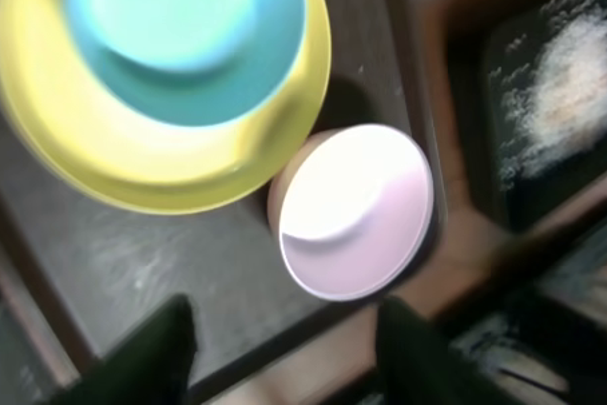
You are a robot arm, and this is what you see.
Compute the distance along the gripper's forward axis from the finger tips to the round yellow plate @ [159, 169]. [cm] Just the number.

16.7

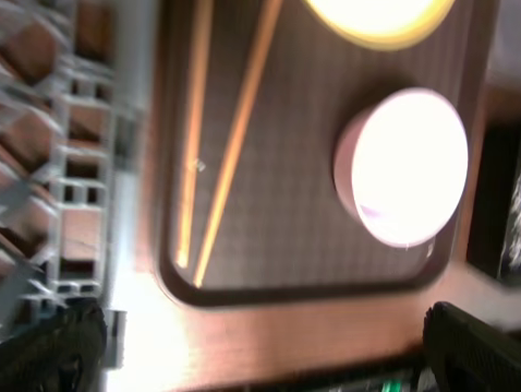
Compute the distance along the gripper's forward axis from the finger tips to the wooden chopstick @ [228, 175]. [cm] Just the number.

18.4

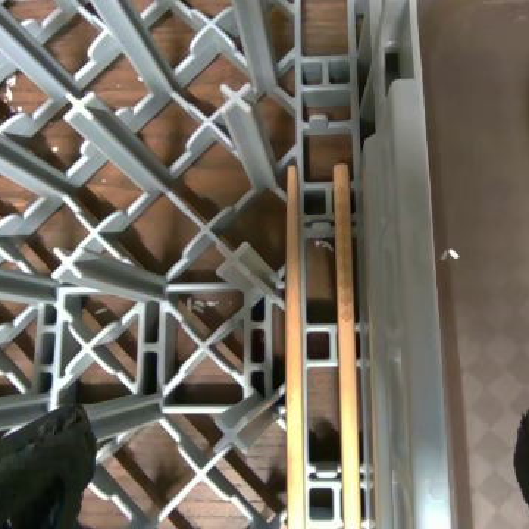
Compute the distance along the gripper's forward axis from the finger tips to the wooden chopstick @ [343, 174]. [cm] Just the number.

15.0

